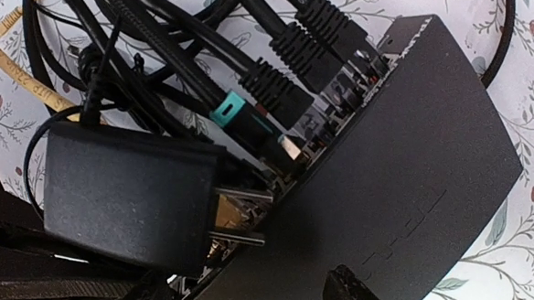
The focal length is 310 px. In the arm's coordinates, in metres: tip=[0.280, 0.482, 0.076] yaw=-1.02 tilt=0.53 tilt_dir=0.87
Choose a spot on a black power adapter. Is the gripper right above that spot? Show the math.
Black power adapter: pixel (122, 198)
Spot straight below the gripper: (248, 281)
Offset right in the picture: about -0.029 m
Offset up in the picture: about 0.032 m
Picture right, in the arm's axes = (cos(yaw), sin(yaw)) = (cos(-1.02), sin(-1.02)) = (0.523, -0.852)
Picture up, in the arm's axes = (-sin(yaw), cos(yaw)) = (0.852, 0.523)
Move = offset right * picture right + offset up * picture up = -0.029 * (0.523, -0.852) + 0.032 * (0.852, 0.523) = (0.012, 0.041) m
New position = tip + move = (0.280, 0.482) + (0.012, 0.041) = (0.292, 0.523) m
Distance to move = sqrt(0.012^2 + 0.041^2) = 0.043 m
Lined up (within 0.02 m)? 0.043 >= 0.02, so no
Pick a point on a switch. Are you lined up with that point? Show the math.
Switch: pixel (405, 181)
Spot straight below the gripper: (248, 281)
Offset right in the picture: about 0.052 m
Offset up in the picture: about 0.031 m
Picture right, in the arm's axes = (cos(yaw), sin(yaw)) = (cos(-1.02), sin(-1.02)) = (0.523, -0.852)
Picture up, in the arm's axes = (-sin(yaw), cos(yaw)) = (0.852, 0.523)
Move = offset right * picture right + offset up * picture up = 0.052 * (0.523, -0.852) + 0.031 * (0.852, 0.523) = (0.054, -0.028) m
New position = tip + move = (0.280, 0.482) + (0.054, -0.028) = (0.334, 0.454) m
Distance to move = sqrt(0.054^2 + (-0.028)^2) = 0.061 m
Lined up (within 0.02 m)? 0.061 >= 0.02, so no
